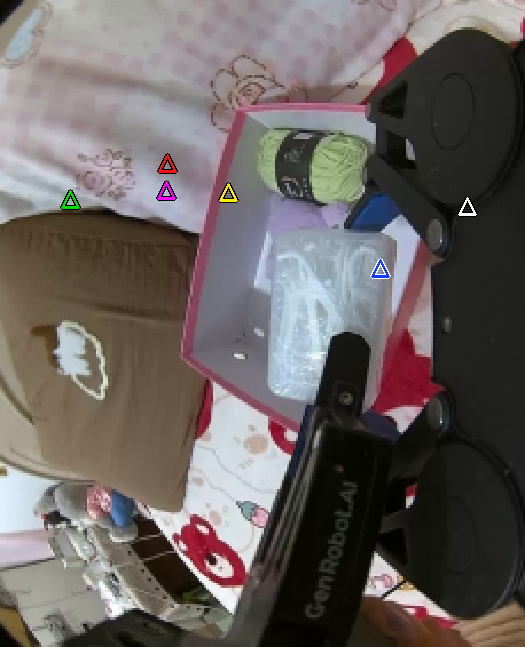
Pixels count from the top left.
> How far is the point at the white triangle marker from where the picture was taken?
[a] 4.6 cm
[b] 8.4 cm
[a] 4.6 cm
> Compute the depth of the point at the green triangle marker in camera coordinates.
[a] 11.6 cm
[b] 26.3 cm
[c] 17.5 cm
[b] 26.3 cm
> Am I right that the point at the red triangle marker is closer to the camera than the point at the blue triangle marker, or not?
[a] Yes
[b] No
[b] No
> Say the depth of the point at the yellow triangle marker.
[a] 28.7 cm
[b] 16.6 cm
[a] 28.7 cm
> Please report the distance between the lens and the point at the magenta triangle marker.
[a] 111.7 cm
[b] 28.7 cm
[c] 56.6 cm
[b] 28.7 cm
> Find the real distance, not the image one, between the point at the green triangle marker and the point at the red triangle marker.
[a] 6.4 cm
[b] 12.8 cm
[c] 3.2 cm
[b] 12.8 cm
